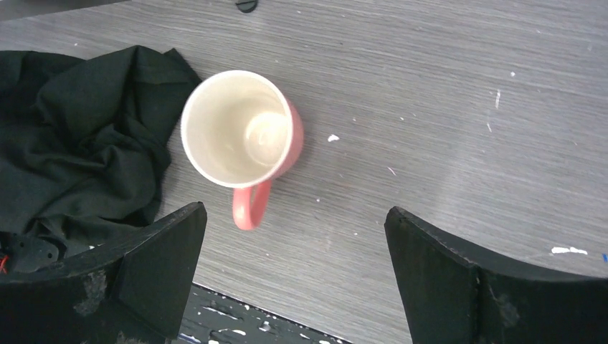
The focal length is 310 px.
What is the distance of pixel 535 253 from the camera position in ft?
0.91

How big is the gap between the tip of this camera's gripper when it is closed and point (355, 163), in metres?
0.17

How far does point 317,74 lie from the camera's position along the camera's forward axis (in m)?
0.31

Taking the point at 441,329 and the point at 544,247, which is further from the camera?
the point at 544,247

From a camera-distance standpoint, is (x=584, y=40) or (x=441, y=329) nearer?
(x=441, y=329)

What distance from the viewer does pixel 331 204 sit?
30.8cm

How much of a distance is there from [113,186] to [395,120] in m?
0.27

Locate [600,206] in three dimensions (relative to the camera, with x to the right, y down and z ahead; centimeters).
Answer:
(26.2, 2.6, 26.8)

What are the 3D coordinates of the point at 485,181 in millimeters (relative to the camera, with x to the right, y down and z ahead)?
(171, 5, 283)

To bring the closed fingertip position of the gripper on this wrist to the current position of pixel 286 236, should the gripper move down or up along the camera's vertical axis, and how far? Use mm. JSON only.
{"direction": "down", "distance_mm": 44}

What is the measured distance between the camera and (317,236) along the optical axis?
0.31 meters

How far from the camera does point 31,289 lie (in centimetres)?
5.4

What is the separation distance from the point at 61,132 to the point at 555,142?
0.46 m

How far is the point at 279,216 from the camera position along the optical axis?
318mm

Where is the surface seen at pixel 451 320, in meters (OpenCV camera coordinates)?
(0.042, 0.041, 0.086)

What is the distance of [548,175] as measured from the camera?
0.899ft

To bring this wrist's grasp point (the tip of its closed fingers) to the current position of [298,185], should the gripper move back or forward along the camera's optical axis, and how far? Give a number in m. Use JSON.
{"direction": "forward", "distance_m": 0.164}

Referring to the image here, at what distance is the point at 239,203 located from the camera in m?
0.23

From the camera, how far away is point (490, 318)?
0.226 feet

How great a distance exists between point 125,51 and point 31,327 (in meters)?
0.29

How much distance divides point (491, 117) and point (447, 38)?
0.276 ft

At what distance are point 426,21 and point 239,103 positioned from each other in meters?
0.19

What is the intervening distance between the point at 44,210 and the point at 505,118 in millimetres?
407

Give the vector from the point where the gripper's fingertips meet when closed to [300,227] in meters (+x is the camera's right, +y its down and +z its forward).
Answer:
(0.003, 0.034, 0.165)

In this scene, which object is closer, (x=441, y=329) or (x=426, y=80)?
(x=441, y=329)
